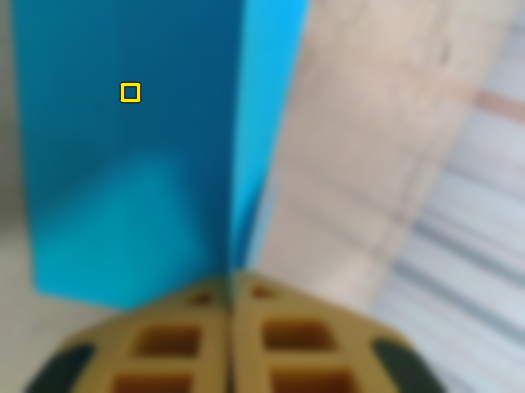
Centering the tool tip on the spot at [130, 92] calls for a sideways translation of 2cm left.
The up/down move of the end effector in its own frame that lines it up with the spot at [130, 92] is 4cm up.
